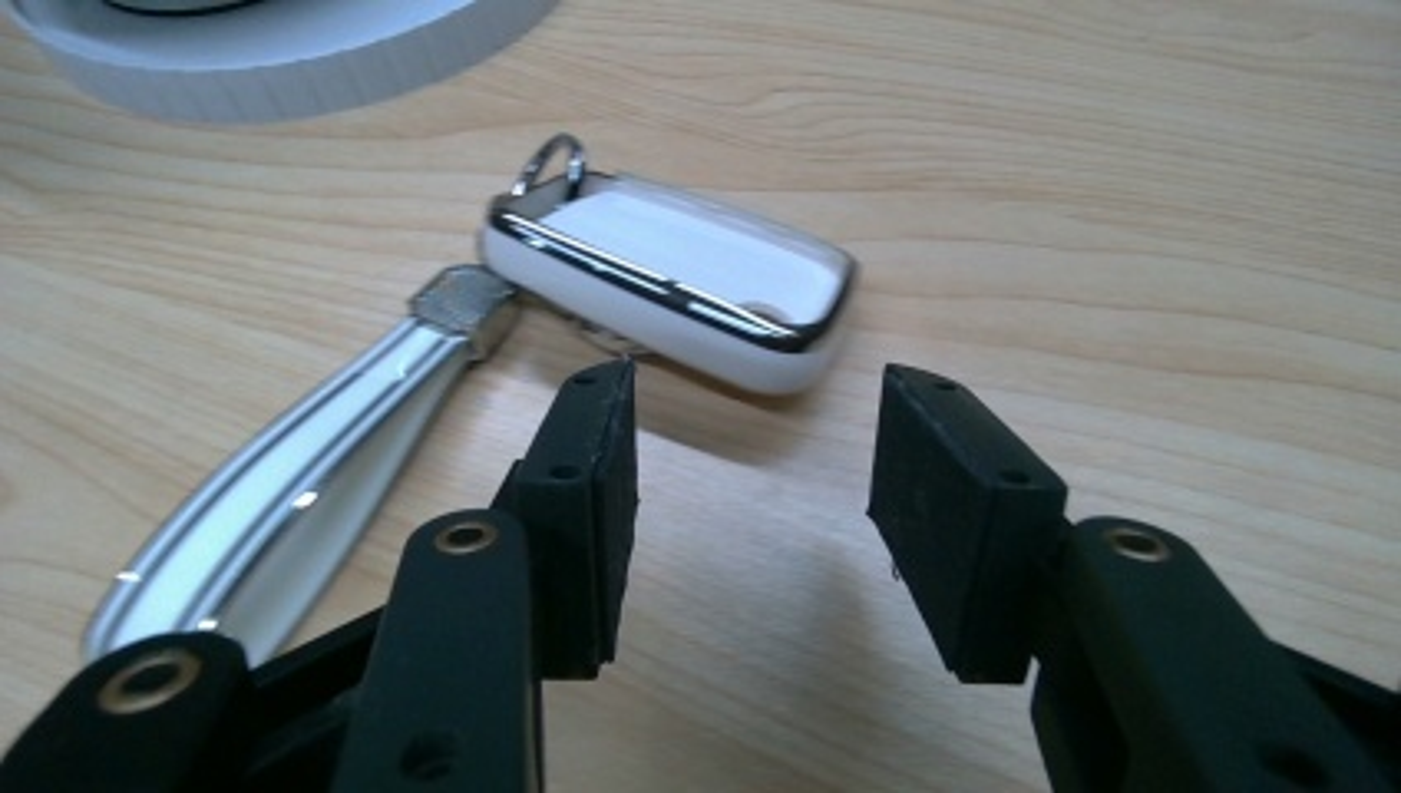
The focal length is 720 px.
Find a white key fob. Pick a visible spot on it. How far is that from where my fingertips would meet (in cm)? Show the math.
Where the fingertips would meet: at (755, 451), depth ≈ 11.2 cm
White key fob: at (708, 282), depth ≈ 12.6 cm
Ahead = object depth - fingertip depth = 12.6 - 11.2 = 1.4 cm
Right of the fingertips ≈ -0.7 cm
Down from the fingertips ≈ -2.9 cm
Total distance = sqrt(ahead^2 + right^2 + down^2) = sqrt(1.4^2 + (-0.7)^2 + (-2.9)^2) = 3.3 cm
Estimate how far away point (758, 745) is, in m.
0.11
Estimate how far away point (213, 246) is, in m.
0.16
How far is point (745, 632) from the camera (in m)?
0.12
